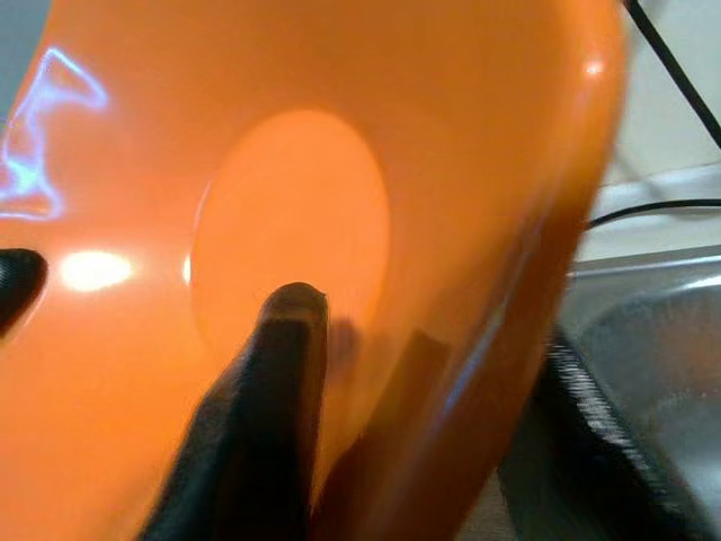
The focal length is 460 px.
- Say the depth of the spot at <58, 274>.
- 18.0 centimeters
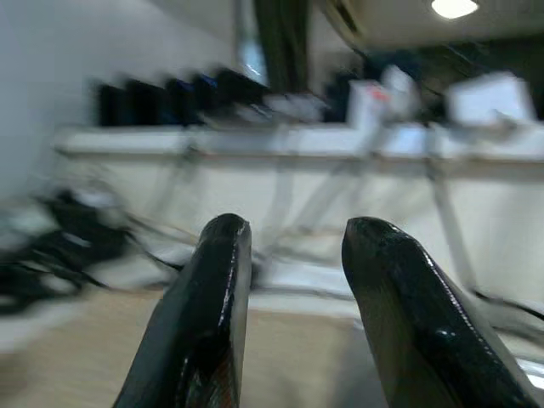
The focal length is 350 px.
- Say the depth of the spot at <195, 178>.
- 58.7 centimeters
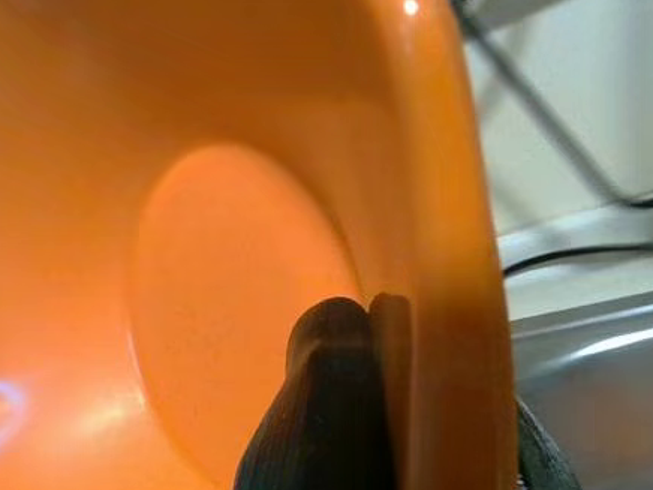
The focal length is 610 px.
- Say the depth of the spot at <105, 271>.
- 17.7 centimeters
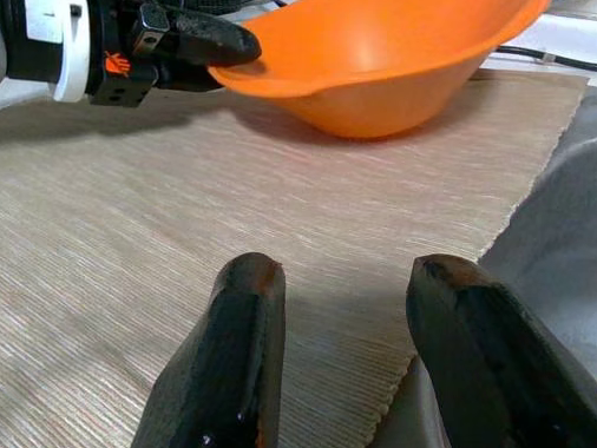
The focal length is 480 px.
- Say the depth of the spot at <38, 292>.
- 15.9 centimeters
